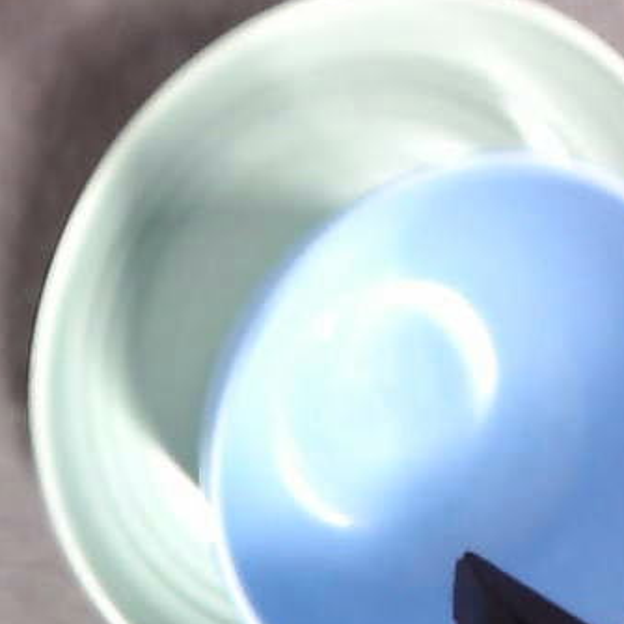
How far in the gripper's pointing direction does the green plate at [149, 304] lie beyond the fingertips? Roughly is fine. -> 109 millimetres.
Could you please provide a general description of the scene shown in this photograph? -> The photograph is a close, somewhat blurred view of a glossy blue bowl overlapping a larger pale green bowl. They are set against a plain greyish-brown surface. A dark, pointed object, which may be part of the gripper, extends into the view from the bottom edge.
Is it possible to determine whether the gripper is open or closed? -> No, this is not clear.
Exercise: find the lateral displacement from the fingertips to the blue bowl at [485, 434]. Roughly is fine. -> 80 millimetres to the right.
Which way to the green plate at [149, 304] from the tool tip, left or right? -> Left.
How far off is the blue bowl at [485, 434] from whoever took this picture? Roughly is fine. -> 257 millimetres.
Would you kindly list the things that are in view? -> A blue bowl, a pale green bowl, a greyish-brown surface and a dark, pointed object are in view.
